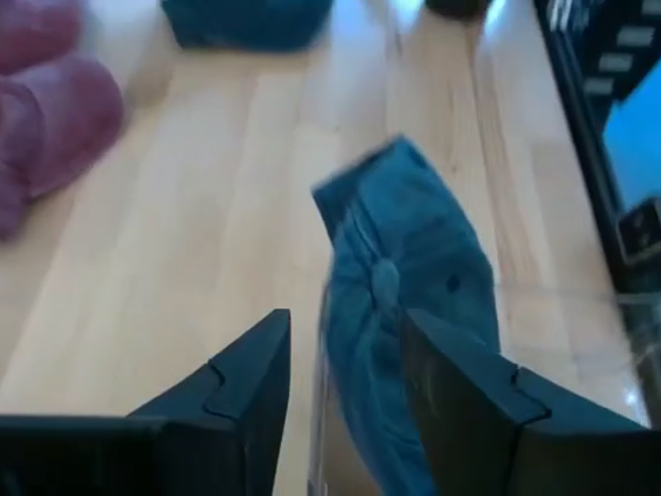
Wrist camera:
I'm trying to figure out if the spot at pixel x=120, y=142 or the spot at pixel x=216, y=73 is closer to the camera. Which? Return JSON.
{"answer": "spot at pixel x=120, y=142"}
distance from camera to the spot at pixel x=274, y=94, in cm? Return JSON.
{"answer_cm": 48.4}
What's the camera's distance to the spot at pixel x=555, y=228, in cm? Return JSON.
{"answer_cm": 43.5}
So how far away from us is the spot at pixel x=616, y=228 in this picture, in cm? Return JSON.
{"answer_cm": 40.8}
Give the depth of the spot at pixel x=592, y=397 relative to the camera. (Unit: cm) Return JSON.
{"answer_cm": 35.4}
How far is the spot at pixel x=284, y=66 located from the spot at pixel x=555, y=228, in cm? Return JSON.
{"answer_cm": 33.3}
